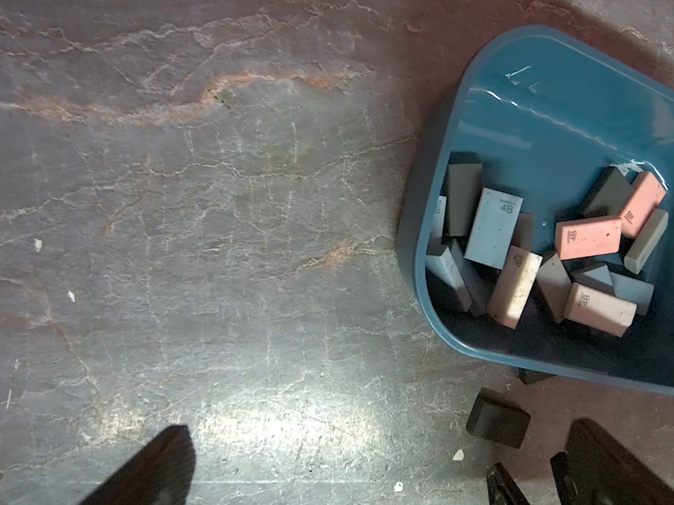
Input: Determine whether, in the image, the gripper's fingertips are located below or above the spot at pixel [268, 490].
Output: The gripper's fingertips appear above the spot at pixel [268, 490] in the image.
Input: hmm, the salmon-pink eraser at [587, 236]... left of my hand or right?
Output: Right, as far as I can tell.
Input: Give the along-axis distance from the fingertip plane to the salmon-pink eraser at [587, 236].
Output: Approx. 17.9 cm.
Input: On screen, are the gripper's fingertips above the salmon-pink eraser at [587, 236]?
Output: No.
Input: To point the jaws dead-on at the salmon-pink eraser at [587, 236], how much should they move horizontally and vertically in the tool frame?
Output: It's 14.9 cm to the right and 4.4 cm down.
